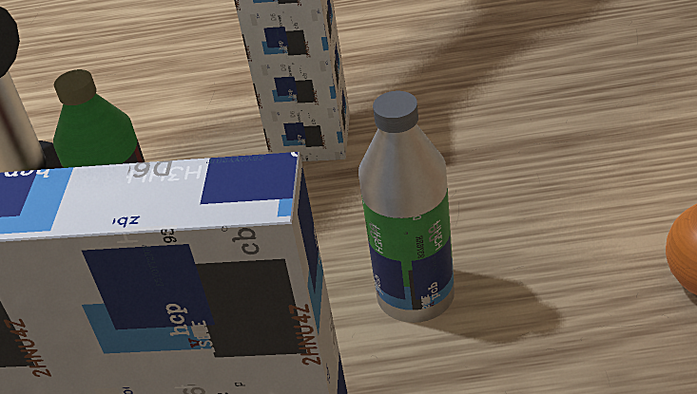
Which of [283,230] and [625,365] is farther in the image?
[625,365]

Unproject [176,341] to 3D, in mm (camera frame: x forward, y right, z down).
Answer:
(537, -94, 79)

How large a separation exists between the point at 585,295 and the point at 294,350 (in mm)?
315

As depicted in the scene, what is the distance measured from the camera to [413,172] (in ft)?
2.220

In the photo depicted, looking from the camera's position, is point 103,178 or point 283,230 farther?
point 103,178

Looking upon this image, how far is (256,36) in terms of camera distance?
0.837m

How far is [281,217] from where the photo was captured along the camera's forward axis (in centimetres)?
47.6

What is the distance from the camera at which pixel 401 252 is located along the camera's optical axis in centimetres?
71.7

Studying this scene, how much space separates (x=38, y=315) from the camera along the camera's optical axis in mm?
526

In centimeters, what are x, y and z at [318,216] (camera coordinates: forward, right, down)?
(87.2, -2.7, 1.8)

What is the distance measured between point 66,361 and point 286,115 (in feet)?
1.291

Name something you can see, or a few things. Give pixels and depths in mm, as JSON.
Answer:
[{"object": "bottle", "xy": [407, 214], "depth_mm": 691}]

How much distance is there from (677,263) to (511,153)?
0.218 metres

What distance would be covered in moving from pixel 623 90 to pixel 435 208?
0.344m

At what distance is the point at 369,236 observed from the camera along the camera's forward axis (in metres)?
0.734

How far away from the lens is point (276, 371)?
55.2 cm

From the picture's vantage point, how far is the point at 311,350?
538mm
